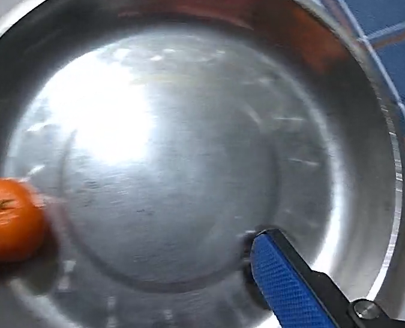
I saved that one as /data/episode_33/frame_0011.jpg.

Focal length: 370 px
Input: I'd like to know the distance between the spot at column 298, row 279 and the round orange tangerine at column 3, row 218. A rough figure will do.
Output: I'd say 0.12 m.
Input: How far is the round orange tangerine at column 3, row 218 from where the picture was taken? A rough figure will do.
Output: The round orange tangerine at column 3, row 218 sits about 0.14 m away.
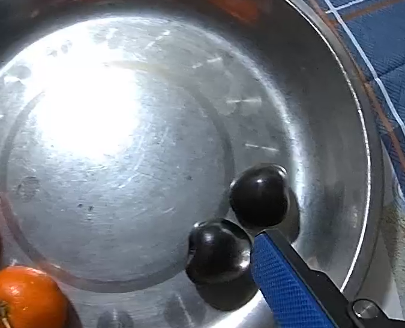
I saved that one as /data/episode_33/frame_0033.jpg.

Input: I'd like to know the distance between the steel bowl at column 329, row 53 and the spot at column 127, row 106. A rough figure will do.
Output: Just about 0.10 m.
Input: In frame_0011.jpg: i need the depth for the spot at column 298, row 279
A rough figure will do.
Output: I'd say 0.09 m.
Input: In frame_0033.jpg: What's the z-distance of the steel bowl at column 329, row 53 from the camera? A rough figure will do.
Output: 0.15 m or so.
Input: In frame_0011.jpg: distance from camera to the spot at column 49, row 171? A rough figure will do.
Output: It's 0.18 m away.
